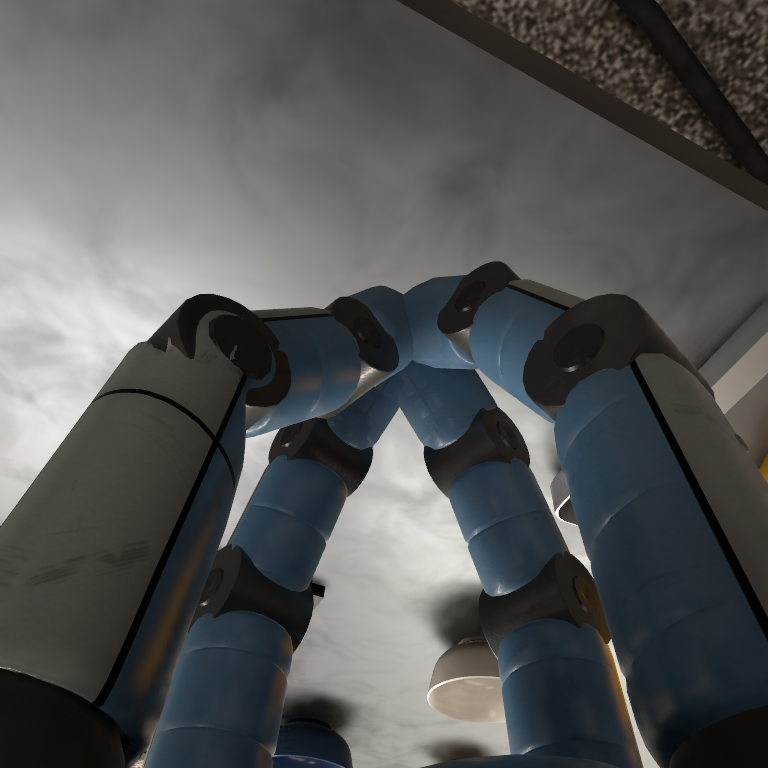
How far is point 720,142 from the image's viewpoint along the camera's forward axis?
1084 mm

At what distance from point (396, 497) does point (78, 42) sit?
307 millimetres

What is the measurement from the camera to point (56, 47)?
0.828ft

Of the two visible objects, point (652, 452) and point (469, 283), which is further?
point (469, 283)

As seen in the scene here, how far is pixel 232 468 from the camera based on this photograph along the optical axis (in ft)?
0.230

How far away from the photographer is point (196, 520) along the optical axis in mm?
61

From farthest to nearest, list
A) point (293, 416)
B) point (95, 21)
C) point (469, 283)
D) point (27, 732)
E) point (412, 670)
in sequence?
point (412, 670) > point (95, 21) > point (469, 283) > point (293, 416) > point (27, 732)

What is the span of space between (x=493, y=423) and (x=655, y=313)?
22.2cm

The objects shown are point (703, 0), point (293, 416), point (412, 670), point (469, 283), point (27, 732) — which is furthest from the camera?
point (703, 0)

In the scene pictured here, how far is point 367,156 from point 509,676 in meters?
0.224

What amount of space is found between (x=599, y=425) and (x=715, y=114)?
1.153m

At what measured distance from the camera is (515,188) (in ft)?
0.912

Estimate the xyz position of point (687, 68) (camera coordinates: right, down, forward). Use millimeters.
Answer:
(462, -480, 968)

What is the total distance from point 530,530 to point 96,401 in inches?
3.17

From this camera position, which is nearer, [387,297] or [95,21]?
[387,297]

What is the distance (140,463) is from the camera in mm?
60

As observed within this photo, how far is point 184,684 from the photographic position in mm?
102

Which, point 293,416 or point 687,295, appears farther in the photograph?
point 687,295

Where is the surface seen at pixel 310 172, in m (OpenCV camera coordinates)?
(-0.032, -0.093, 0.280)

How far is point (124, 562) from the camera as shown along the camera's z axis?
0.053 metres

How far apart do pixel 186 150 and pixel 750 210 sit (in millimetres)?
247

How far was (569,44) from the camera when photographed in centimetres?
100.0

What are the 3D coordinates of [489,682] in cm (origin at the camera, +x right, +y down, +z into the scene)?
(9.6, 27.3, 58.1)
